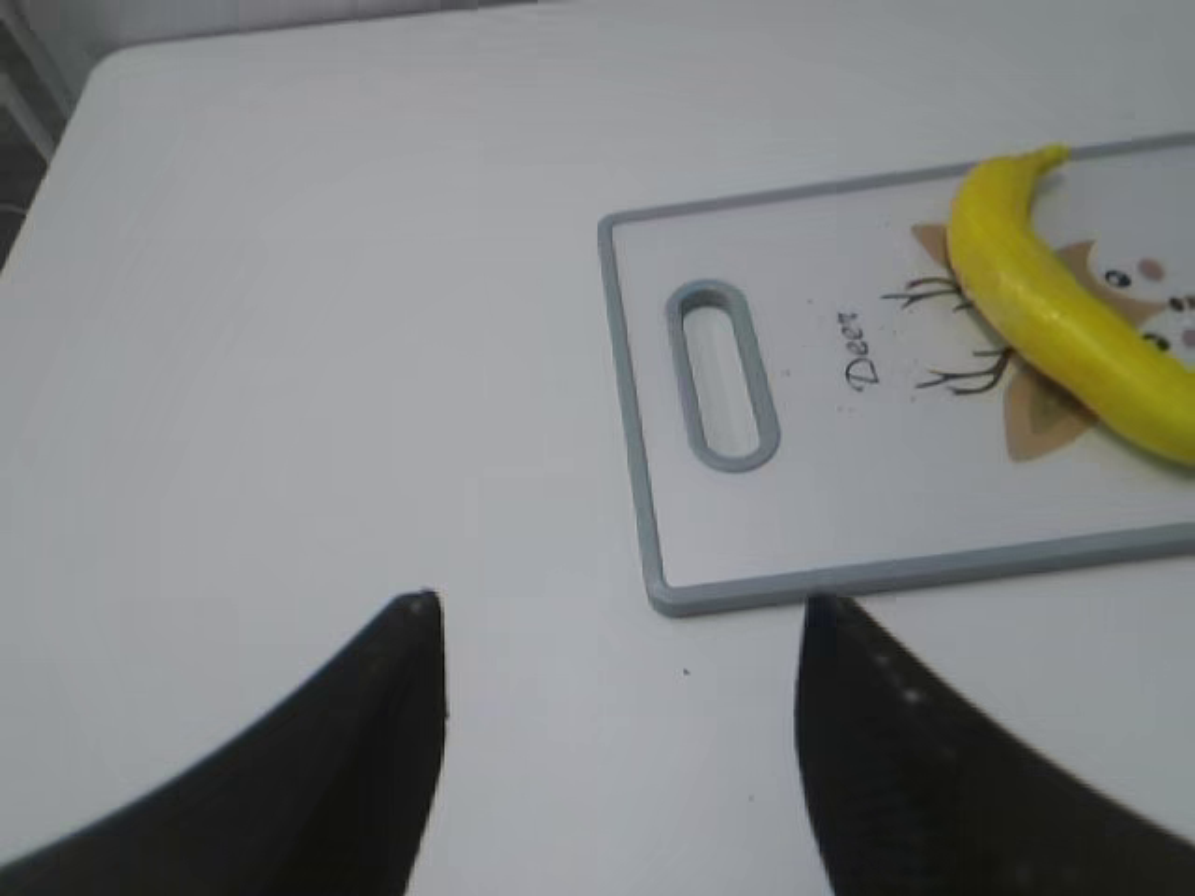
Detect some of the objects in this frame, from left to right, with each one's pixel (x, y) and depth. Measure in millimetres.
- white cutting board: [854, 471], 393 mm
- yellow banana: [1011, 275], 405 mm

